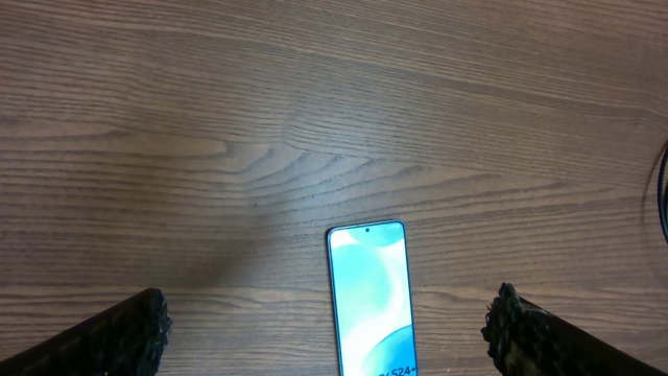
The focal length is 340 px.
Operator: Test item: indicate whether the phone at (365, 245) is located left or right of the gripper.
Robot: right
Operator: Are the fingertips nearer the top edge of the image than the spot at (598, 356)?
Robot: yes
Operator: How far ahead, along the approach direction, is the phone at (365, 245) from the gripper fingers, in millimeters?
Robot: 184 millimeters
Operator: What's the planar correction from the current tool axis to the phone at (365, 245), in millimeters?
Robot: 29 millimeters right / 111 millimeters down
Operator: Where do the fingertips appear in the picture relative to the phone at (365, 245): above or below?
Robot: below
